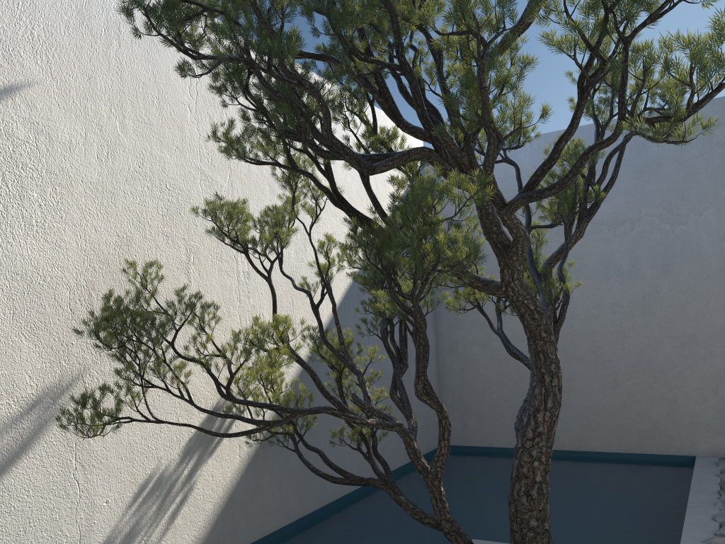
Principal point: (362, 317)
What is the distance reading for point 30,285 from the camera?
8.27 ft

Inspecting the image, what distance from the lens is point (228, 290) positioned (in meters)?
3.53

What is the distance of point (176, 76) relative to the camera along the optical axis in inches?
129

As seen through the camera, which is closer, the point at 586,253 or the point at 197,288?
the point at 197,288

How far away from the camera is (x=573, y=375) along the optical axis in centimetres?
537

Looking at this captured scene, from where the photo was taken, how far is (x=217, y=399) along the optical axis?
3403 mm

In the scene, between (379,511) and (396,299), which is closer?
(396,299)

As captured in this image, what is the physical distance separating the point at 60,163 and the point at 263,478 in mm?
2024

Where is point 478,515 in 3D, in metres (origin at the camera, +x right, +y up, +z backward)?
(0.73, -1.25, -3.95)

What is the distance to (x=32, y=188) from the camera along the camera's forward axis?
2.56 metres

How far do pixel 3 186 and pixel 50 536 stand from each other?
1408 millimetres

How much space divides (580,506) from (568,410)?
1.50 meters

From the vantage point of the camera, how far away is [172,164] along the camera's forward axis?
3.22m

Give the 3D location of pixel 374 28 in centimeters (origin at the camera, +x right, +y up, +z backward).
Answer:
(6, 134, -291)

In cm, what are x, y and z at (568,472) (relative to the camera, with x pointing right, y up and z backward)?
(159, -120, -485)

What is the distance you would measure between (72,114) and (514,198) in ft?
6.42

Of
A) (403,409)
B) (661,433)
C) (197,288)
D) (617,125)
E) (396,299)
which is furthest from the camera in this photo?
(661,433)

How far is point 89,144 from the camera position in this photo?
2.80 m

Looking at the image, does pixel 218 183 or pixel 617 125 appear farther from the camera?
pixel 218 183

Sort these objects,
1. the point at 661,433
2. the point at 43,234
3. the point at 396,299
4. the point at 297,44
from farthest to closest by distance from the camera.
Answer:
the point at 661,433
the point at 43,234
the point at 396,299
the point at 297,44

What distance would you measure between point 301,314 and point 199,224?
1.02 m

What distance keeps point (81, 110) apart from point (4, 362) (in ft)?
3.80

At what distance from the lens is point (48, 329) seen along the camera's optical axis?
8.46 ft
